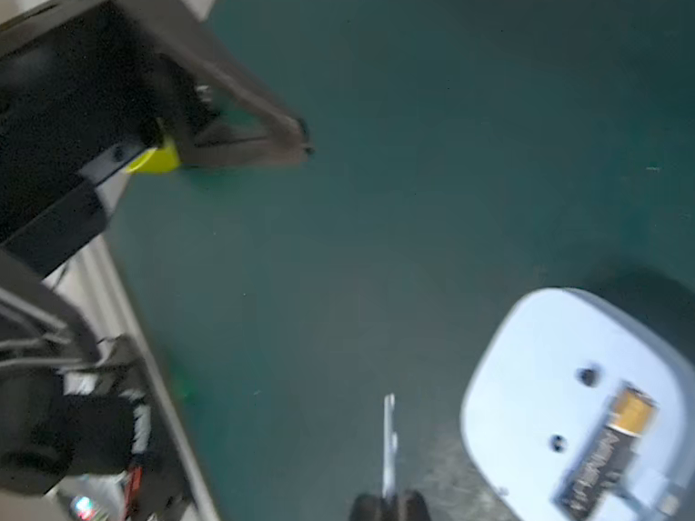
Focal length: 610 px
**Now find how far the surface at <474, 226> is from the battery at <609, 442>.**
The Euclidean distance from the battery at <609, 442> to the surface at <474, 226> measures 0.144m.

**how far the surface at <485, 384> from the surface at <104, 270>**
The surface at <485, 384> and the surface at <104, 270> are 0.515m apart.

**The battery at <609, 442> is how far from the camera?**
The image puts the battery at <609, 442> at a depth of 0.251m.

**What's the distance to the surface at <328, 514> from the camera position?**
Judging by eye, the surface at <328, 514> is 0.399m from the camera.

